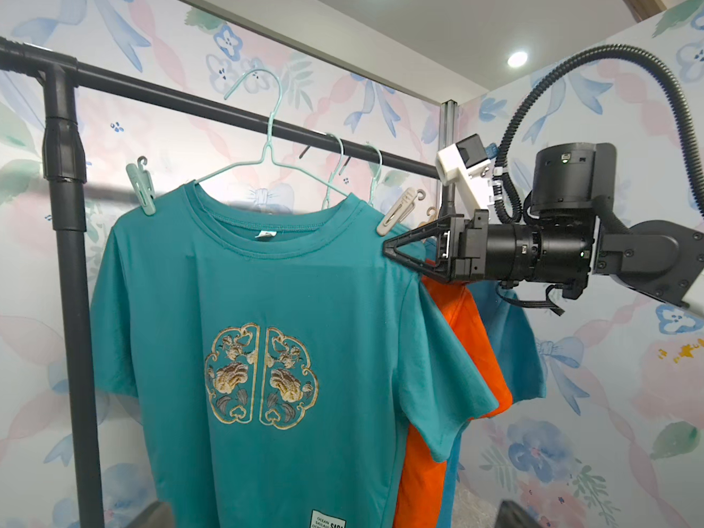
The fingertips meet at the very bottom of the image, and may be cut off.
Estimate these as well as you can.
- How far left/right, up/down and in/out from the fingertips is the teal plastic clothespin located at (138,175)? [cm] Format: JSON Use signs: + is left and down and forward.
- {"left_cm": 22.3, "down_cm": -3.6, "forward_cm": 36.5}
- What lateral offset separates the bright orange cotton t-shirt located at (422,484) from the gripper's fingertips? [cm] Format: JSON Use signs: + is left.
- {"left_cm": -10.8}
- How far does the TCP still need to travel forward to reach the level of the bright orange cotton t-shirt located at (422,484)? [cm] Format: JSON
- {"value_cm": 24.2}
